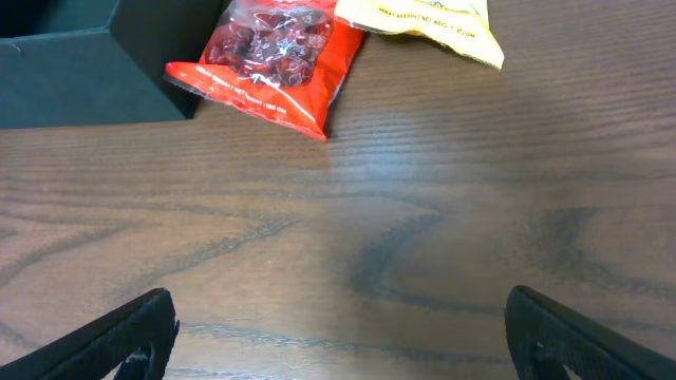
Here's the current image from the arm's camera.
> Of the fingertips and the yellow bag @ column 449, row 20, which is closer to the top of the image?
The yellow bag @ column 449, row 20 is closer to the top edge than the fingertips.
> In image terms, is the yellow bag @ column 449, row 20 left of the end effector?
no
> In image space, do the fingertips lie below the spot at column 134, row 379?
No.
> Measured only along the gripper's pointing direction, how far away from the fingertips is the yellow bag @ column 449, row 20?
The yellow bag @ column 449, row 20 is 16.2 cm ahead.
